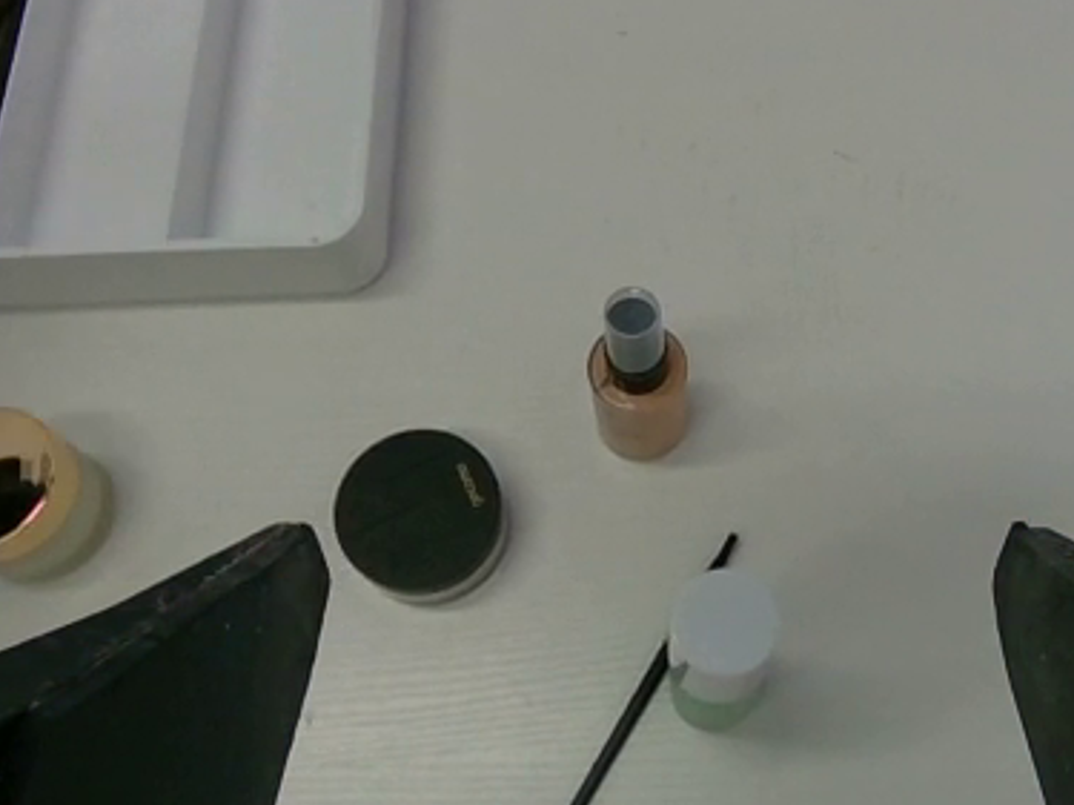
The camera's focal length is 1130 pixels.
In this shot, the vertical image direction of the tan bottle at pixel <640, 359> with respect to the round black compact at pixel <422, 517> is up.
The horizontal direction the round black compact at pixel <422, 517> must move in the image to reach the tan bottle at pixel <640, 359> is right.
